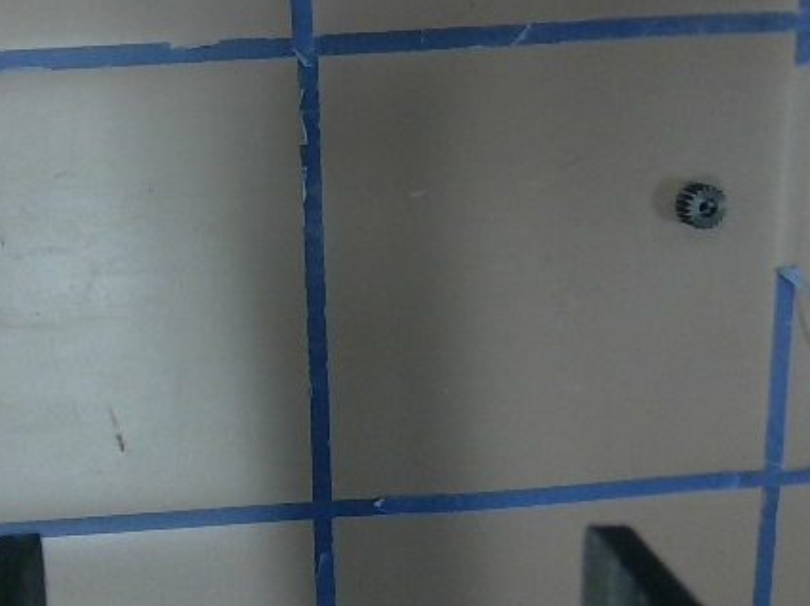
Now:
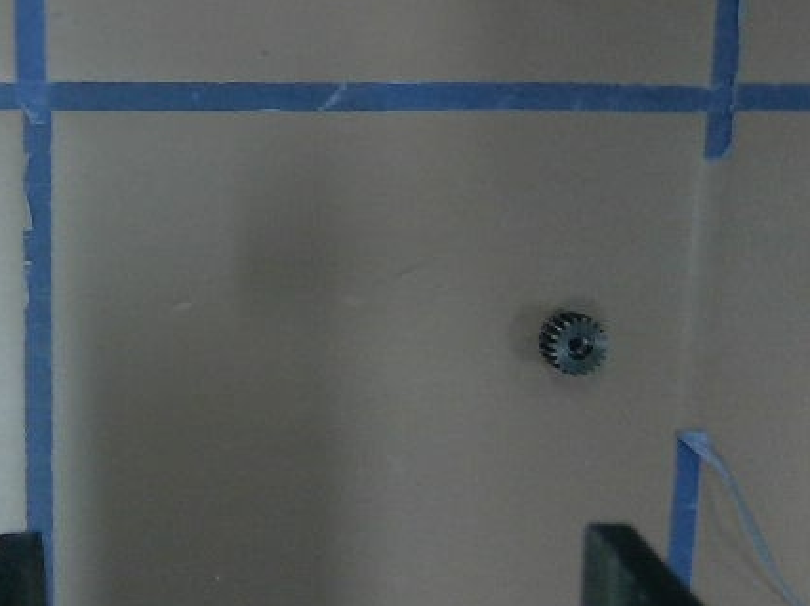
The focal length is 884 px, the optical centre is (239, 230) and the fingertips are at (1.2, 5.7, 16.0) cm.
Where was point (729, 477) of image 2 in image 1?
out of view
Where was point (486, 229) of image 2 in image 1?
[635, 125]
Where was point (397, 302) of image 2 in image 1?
[571, 182]
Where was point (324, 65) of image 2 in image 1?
[515, 12]
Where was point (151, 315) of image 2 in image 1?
[394, 201]
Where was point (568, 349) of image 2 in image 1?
[698, 210]
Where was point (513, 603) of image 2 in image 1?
[661, 401]
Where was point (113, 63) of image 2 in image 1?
[362, 19]
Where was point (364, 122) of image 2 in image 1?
[544, 52]
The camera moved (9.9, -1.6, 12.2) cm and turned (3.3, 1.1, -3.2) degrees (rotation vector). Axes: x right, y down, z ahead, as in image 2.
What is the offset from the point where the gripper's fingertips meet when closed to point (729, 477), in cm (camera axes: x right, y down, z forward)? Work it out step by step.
Same point in image 1: out of view, so can't triangulate
Estimated depth ≈ 33.5 cm
Right of the camera = (x - centre x) · depth / focal length = (729 - 239) · 33.5 / 884 = 18.6 cm
Down from the camera = (y - centre y) · depth / focal length = (477 - 230) · 33.5 / 884 = 9.4 cm
From the fingertips = (right, down, depth) - fingertips = (18.6, 9.4, 33.5) - (1.2, 5.7, 16.0) = (17.4, 3.7, 17.5) cm
Between the fingers? no
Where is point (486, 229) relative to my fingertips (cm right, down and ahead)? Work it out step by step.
Same point in image 1: (635, 125)
Lens distortion: small
Corrected for the turn = (635, 125) rotated by (-3.3, -1.1, 3.2) degrees = (617, 198)
Parallax in x = 617 - 486 = 131 px
Pixels from centre = 617 - 239 = 378 px
Depth = (focal length · move right - pixels from centre · move ahead) / parallax = (884 · 9.9 - 378 · 12.2) / 131 = (8751.6 - 4611.6) / 131 = 4140 / 131 = 31.6 cm
Right of the camera = (x - centre x) · depth / focal length = (486 - 239) · 31.6 / 884 = 8.8 cm
Down from the camera = (y - centre y) · depth / focal length = (229 - 230) · 31.6 / 884 = 0.0 cm
From the fingertips = (right, down, depth) - fingertips = (8.8, 0.0, 31.6) - (1.2, 5.7, 16.0) = (7.6, -5.7, 15.6) cm
Between the fingers? no
